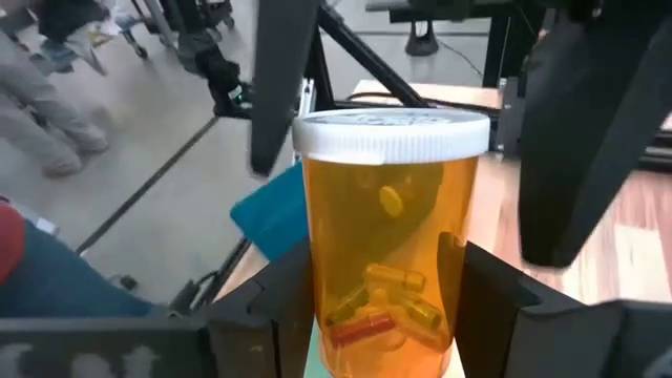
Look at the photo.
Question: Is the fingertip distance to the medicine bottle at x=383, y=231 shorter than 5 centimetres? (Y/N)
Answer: Y

